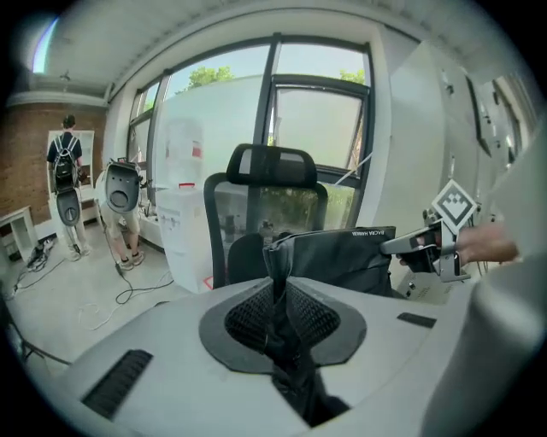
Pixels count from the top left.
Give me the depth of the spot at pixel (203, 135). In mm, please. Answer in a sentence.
The distance between the lens and the spot at pixel (203, 135) is 723 mm.
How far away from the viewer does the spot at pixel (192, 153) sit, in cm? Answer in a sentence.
The depth of the spot at pixel (192, 153) is 68.3 cm.
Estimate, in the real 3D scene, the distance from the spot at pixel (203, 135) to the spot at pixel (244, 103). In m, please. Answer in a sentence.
The straight-line distance between the spot at pixel (203, 135) and the spot at pixel (244, 103) is 0.585 m.
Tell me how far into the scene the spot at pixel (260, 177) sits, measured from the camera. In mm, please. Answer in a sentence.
The spot at pixel (260, 177) sits 483 mm from the camera.
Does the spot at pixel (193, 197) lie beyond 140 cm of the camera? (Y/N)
N
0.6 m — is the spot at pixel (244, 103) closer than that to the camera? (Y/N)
N
